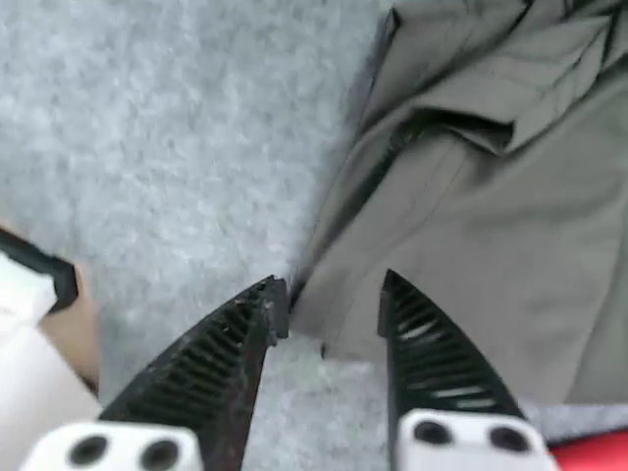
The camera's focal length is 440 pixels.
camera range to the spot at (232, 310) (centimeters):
11
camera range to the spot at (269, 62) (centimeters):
12
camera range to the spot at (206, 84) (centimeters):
12
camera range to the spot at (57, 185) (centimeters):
13
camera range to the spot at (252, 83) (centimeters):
12
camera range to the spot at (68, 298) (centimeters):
15
